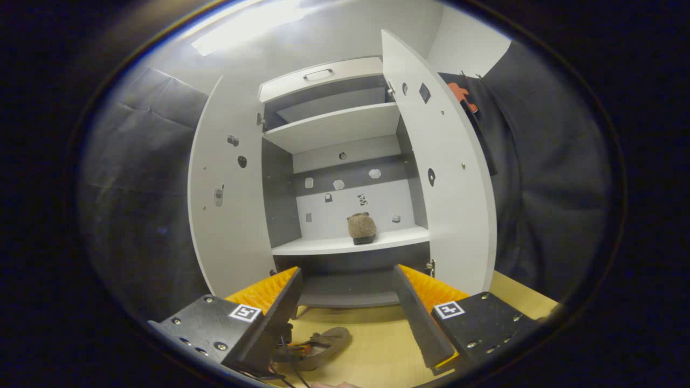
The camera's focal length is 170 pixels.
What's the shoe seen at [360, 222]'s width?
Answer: Roughly 7.3 centimeters.
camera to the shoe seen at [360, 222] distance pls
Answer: Roughly 43.9 centimeters.
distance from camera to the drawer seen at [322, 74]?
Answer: Roughly 49.8 centimeters.
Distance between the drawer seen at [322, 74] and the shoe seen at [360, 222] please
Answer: Roughly 62.6 centimeters.
